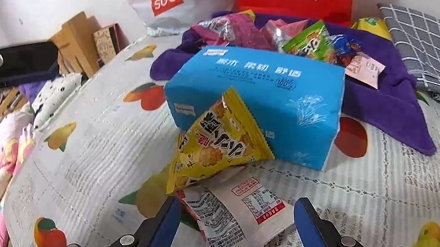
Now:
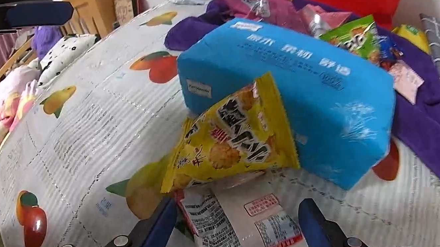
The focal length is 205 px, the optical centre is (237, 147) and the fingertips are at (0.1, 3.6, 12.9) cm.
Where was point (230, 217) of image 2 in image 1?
[223, 202]
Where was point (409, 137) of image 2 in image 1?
[374, 118]
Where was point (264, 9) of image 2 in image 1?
[229, 33]
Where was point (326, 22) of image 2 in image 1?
[287, 34]
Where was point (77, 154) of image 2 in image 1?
[88, 178]
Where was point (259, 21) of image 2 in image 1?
[226, 46]
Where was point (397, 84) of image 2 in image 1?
[357, 74]
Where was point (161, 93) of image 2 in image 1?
[154, 118]
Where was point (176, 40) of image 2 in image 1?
[160, 71]
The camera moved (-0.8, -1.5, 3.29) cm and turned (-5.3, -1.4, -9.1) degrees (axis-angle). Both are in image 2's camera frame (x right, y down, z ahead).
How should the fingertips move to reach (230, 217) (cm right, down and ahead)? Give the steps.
Same point in image 1: (223, 202)
Lens distortion: small
Corrected for the turn = (223, 202) rotated by (5.3, 1.4, 9.1) degrees = (221, 180)
Disparity in y = 180 - 217 = -37 px
Pixels from centre = 180 - 147 = 33 px
Depth = (focal length * move down - pixels from centre * move ahead) / disparity = (205 * (-1.5) - 33 * 3.29) / (-37) = (-307.5 - 108.57) / (-37) = -416.07 / (-37) = 11.2 cm
Right of the camera ≈ -0.5 cm
Down from the camera ≈ 4.0 cm
From the fingertips = (right, down, depth) - fingertips = (-0.5, 4.0, 11.2) - (0.1, 3.6, 12.9) = (-0.6, 0.4, -1.7) cm
Between the fingers? yes
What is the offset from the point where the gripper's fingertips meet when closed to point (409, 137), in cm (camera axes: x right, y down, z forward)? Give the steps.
Same point in image 1: (374, 118)
Lens distortion: too large to triangulate
Depth by eye ≈ 14.1 cm
Right of the camera ≈ 16.1 cm
Down from the camera ≈ -0.9 cm
From the fingertips = (right, down, depth) - fingertips = (16.1, -0.9, 14.1) - (0.1, 3.6, 12.9) = (16.0, -4.5, 1.2) cm
Between the fingers? no
